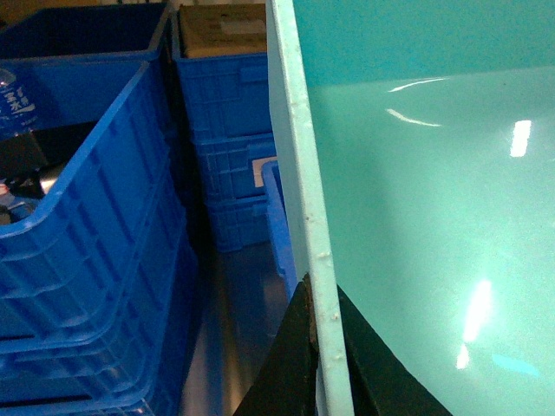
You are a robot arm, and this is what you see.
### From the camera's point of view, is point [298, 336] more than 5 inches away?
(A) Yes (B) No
(B) No

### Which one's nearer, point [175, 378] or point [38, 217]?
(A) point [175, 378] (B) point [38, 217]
(B) point [38, 217]

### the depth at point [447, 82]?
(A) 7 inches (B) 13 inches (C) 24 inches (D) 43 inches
(A) 7 inches

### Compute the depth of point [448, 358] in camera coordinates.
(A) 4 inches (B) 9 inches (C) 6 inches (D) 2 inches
(C) 6 inches

